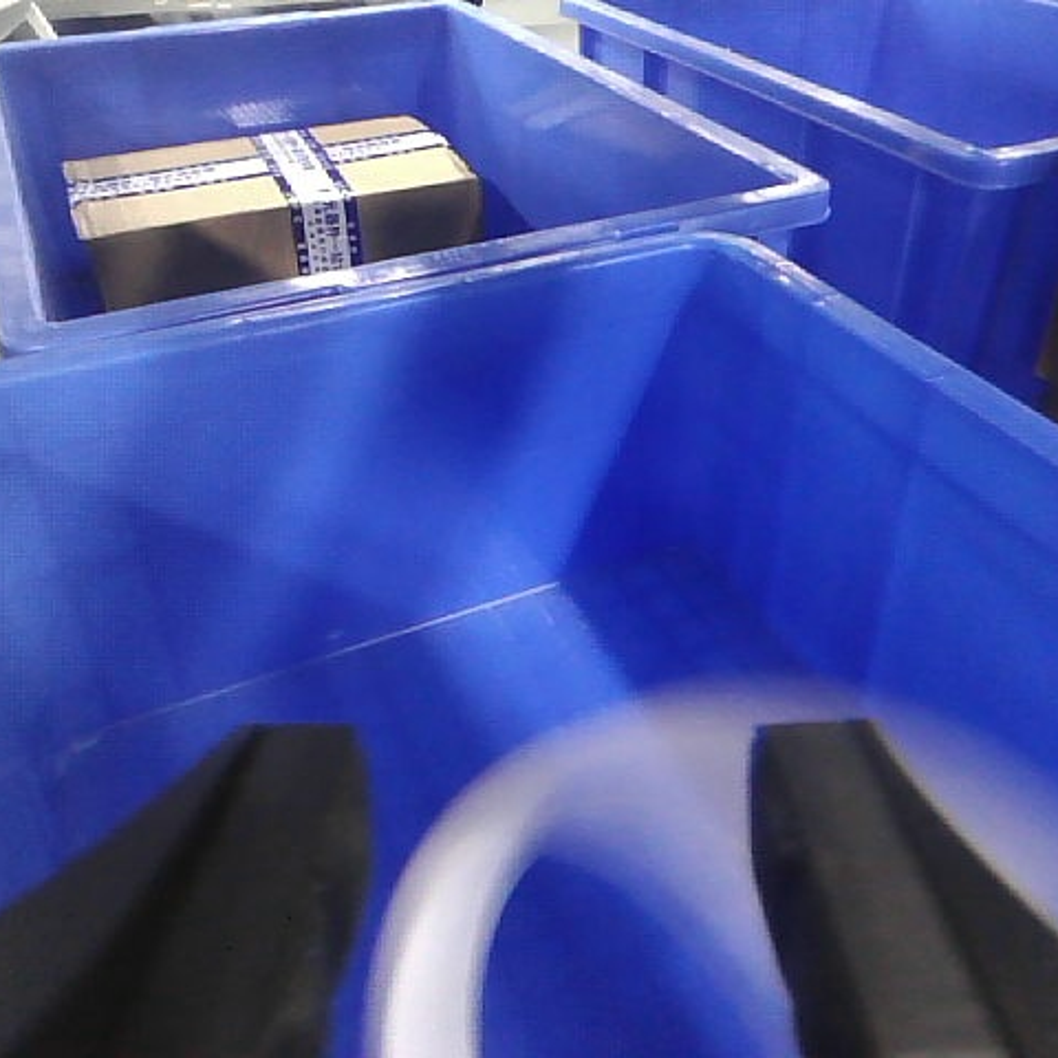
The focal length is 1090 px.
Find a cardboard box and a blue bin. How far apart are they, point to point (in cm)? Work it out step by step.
Cardboard box: pixel (192, 219), depth ≈ 63.8 cm
Blue bin: pixel (585, 159), depth ≈ 67.5 cm
Difference in the image plane ≈ 23.5 cm
Depth difference = 67.5 - 63.8 = 3.7 cm
Distance = √(difference in the image plane² + depth difference²) = √(23.5² + 3.7²) = 23.8 cm
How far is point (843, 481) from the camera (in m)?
0.410
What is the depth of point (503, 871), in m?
0.382
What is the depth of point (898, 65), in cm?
100.7
